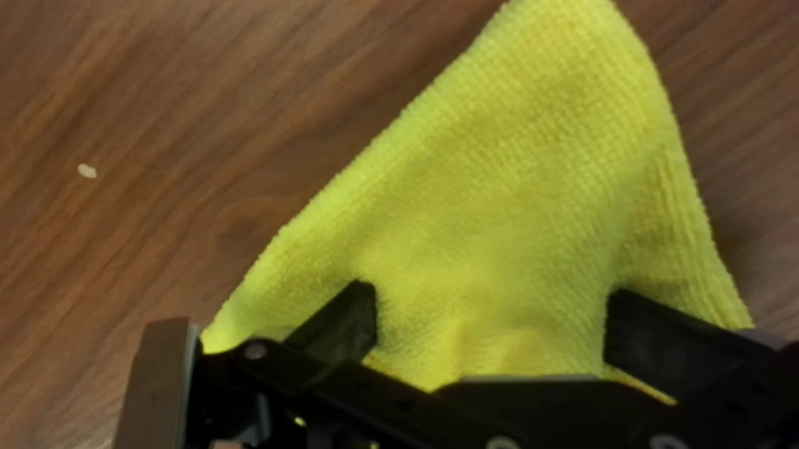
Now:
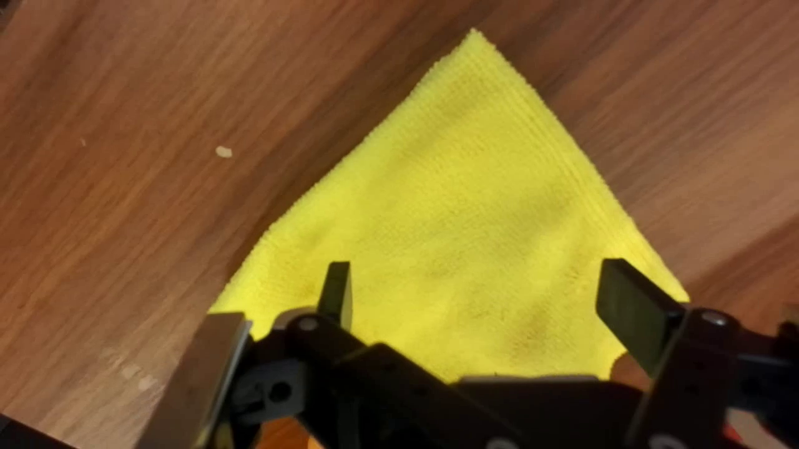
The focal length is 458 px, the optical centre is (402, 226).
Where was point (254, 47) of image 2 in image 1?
[119, 50]
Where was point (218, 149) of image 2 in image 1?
[82, 167]
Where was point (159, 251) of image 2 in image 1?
[20, 281]
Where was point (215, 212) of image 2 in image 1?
[80, 242]
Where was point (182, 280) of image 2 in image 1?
[46, 319]
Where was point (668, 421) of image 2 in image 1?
on the gripper
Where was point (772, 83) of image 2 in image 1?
[779, 141]
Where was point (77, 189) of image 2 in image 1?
out of view
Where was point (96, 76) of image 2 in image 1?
out of view
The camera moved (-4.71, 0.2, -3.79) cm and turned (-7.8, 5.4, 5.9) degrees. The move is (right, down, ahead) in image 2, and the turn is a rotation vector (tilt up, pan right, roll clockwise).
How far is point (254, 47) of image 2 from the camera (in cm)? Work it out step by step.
Match in image 1: (119, 50)
Lens distortion: small
With the camera's turn undone = (119, 50) rotated by (7.8, -5.4, -5.9) degrees = (11, -4)
Shift in x = 11 - 254 = -243 px
Pixels from centre = 11 - 402 = -391 px
Depth = (focal length × move right - pixels from centre × move ahead) / shift = (458 × (-4.71) - (-391) × (-3.79)) / (-243) = (-2157.18 - 1481.89) / (-243) = -3639.07 / (-243) = 15.0 cm
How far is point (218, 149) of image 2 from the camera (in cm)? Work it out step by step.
Match in image 1: (82, 167)
Lens distortion: small
With the camera's turn undone = (82, 167) rotated by (7.8, -5.4, -5.9) degrees = (-4, 134)
Shift in x = -4 - 218 = -222 px
Pixels from centre = -4 - 402 = -406 px
Depth = (focal length × move right - pixels from centre × move ahead) / shift = (458 × (-4.71) - (-406) × (-3.79)) / (-222) = (-2157.18 - 1538.74) / (-222) = -3695.92 / (-222) = 16.6 cm
